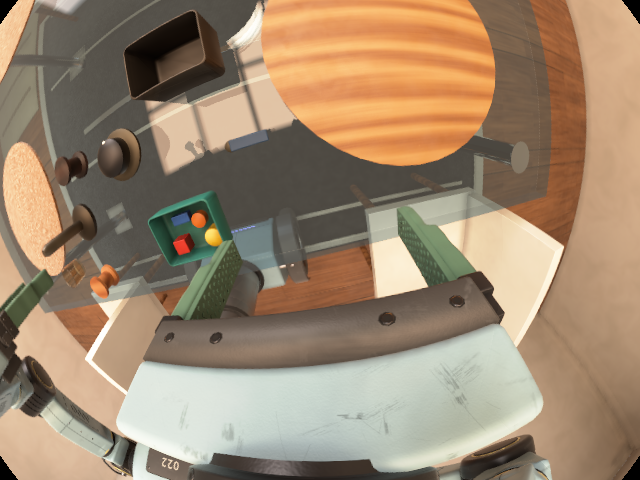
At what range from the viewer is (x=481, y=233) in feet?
2.261

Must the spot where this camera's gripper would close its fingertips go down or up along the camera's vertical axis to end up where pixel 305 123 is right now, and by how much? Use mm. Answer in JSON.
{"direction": "up", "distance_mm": 175}

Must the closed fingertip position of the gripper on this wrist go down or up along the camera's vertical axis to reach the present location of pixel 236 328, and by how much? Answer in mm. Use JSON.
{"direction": "down", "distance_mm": 29}

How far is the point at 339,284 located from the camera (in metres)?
1.460

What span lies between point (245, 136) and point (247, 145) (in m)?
0.014

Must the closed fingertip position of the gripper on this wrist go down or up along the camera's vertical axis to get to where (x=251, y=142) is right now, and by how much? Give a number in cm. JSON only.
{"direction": "up", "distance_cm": 14.0}

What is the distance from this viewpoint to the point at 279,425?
0.037 m

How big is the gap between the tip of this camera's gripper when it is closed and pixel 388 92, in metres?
0.299

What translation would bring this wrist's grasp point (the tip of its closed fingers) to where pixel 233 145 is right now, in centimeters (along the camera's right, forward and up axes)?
(-12.4, 15.5, 13.7)

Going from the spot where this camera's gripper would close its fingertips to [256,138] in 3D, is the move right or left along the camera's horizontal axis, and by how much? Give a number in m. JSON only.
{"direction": "left", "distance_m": 0.089}

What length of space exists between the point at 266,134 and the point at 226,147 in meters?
0.066

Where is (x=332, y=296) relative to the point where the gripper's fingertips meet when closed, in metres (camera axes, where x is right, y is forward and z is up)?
(0.086, 1.351, -0.375)

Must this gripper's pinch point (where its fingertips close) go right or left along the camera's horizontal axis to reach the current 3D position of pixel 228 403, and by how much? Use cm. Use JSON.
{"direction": "left", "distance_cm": 1.8}

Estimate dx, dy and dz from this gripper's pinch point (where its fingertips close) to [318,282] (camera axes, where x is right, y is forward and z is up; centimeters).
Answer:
(-0.6, 128.3, -26.8)

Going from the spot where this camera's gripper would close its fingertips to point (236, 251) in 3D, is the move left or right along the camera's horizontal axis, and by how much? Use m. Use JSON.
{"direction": "left", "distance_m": 0.054}

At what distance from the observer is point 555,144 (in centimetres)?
109.0

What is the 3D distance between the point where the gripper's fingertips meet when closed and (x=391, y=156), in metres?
0.276

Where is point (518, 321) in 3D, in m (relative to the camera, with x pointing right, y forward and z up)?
(0.640, 0.524, -0.263)

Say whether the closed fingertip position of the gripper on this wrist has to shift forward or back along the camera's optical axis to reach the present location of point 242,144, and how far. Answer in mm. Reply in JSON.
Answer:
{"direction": "forward", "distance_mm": 156}
